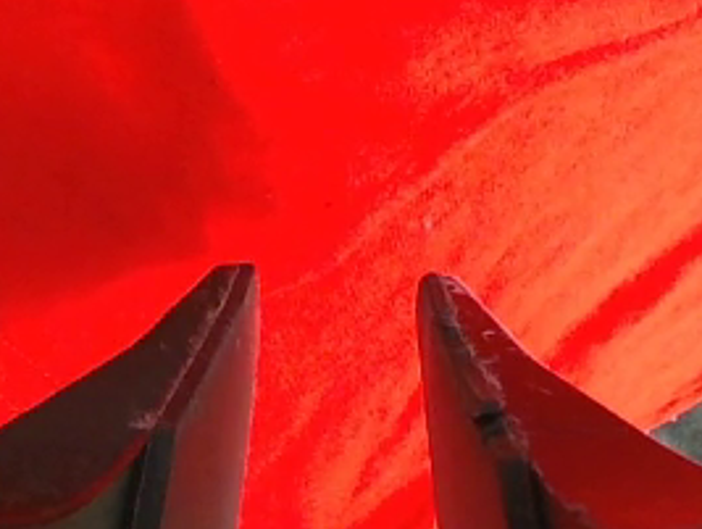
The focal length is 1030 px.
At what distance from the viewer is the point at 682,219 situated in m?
0.229

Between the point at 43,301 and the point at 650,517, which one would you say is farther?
the point at 43,301

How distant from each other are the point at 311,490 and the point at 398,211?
0.248 ft

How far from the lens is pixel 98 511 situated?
6.5 centimetres

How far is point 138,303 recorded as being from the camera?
0.163m

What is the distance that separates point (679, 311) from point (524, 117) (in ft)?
0.329

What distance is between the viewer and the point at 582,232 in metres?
0.212

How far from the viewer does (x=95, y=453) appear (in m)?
0.082

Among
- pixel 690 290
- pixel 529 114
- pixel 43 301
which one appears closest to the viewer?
pixel 43 301

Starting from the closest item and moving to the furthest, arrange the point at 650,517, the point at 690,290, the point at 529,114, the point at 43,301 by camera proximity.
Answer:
the point at 650,517, the point at 43,301, the point at 529,114, the point at 690,290

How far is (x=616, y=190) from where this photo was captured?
209 mm

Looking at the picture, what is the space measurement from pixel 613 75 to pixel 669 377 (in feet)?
0.399

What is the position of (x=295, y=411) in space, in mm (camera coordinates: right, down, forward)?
(-11, 28, 204)

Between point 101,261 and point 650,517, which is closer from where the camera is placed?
point 650,517

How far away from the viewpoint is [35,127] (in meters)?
0.130

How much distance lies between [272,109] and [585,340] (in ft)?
0.401

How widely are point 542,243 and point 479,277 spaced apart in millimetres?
15

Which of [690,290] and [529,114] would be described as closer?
[529,114]

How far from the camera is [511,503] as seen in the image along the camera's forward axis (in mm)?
69

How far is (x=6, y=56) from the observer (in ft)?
0.397

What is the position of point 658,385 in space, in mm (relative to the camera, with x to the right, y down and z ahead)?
(82, 32, 279)

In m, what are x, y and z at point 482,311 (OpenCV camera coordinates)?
(0.015, 0.005, 0.122)
